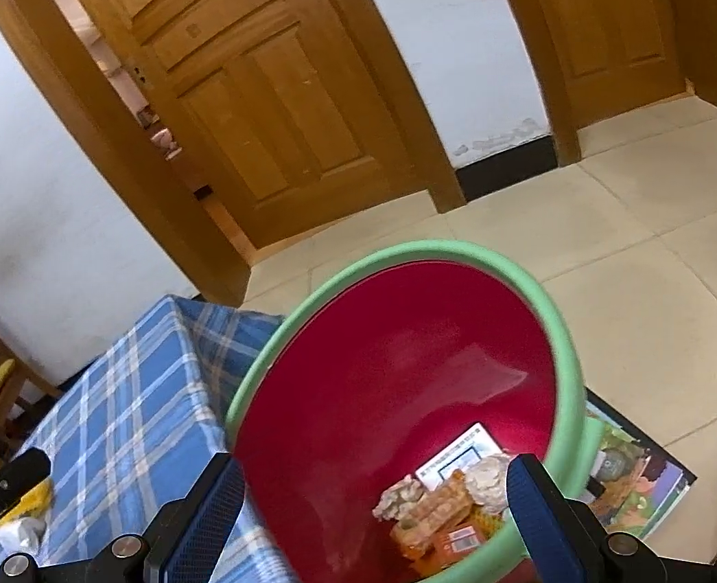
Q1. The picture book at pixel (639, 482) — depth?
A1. around 32.3 cm

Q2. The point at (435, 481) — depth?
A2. around 41.0 cm

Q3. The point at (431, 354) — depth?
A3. around 36.4 cm

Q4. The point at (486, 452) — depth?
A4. around 40.4 cm

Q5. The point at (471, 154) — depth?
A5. around 126.1 cm

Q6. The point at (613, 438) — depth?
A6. around 36.7 cm

